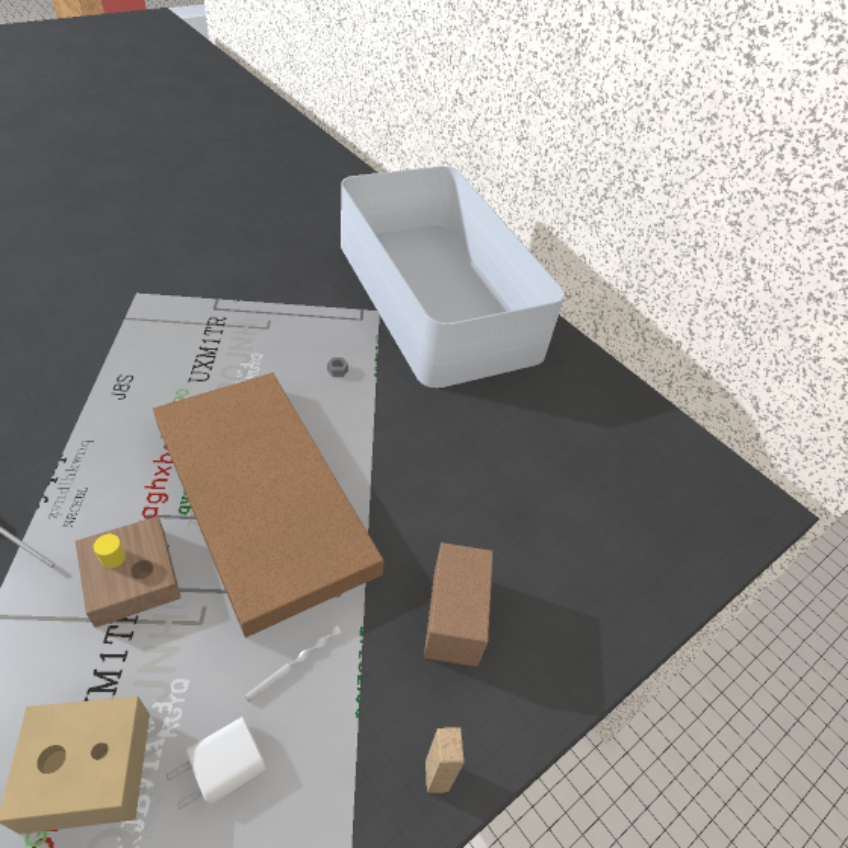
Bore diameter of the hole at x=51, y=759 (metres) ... 0.016 meters
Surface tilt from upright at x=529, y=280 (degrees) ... 0°
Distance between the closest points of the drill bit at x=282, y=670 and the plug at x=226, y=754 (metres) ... 0.013 meters
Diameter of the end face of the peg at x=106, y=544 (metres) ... 0.018 meters
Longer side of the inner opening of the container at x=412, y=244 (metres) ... 0.286 meters
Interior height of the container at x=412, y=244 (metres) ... 0.085 meters
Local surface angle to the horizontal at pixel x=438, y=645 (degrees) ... 90°
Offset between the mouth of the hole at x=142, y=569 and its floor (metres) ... 0.017 meters
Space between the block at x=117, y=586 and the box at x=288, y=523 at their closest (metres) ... 0.026 meters
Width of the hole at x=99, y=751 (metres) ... 0.010 meters
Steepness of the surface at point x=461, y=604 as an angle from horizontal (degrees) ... 0°
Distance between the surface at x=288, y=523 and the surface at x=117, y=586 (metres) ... 0.132 meters
